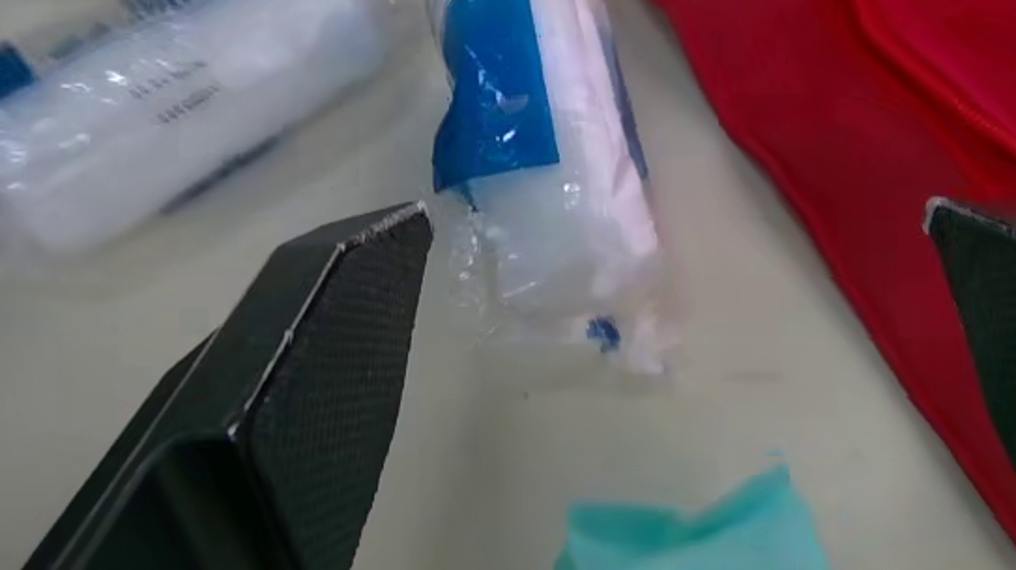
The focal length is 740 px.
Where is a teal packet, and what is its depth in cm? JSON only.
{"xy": [702, 569], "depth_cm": 10.1}
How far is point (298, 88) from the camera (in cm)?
13.6
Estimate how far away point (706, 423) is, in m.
0.140
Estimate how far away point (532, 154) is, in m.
0.127
